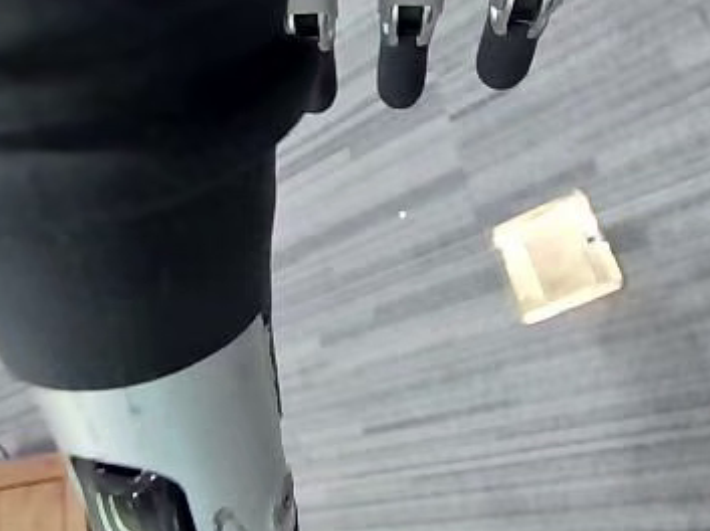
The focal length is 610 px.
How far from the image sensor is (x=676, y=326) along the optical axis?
57.2 centimetres

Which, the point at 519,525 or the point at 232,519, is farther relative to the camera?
the point at 519,525

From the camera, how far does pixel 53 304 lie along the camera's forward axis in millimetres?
56

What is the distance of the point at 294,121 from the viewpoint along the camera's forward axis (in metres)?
0.06

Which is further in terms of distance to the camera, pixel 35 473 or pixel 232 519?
pixel 35 473

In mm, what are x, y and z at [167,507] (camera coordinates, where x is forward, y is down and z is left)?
(90, 35, 27)

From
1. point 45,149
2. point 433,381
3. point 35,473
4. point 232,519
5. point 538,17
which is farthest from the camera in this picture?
point 35,473

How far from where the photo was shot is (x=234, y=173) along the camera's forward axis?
0.06 meters

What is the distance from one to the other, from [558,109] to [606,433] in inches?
13.31

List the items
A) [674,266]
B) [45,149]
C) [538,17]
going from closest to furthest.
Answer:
1. [45,149]
2. [538,17]
3. [674,266]

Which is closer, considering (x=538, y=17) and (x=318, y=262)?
(x=538, y=17)

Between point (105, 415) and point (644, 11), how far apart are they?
0.69 metres

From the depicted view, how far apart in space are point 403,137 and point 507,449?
0.40m

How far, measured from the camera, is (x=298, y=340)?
2.840 ft

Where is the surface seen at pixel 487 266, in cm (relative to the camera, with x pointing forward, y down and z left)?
(69.3, -0.1, -15.1)

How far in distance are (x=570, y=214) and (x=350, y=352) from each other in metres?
0.33

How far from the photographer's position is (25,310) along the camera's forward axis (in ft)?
0.19

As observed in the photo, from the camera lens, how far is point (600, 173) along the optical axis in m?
0.62

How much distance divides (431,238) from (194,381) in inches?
26.91

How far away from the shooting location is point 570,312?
633 millimetres

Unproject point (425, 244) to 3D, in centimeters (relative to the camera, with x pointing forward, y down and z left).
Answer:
(74.7, -2.8, -8.7)

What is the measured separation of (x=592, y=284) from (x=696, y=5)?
29.1cm

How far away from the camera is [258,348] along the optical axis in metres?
0.08
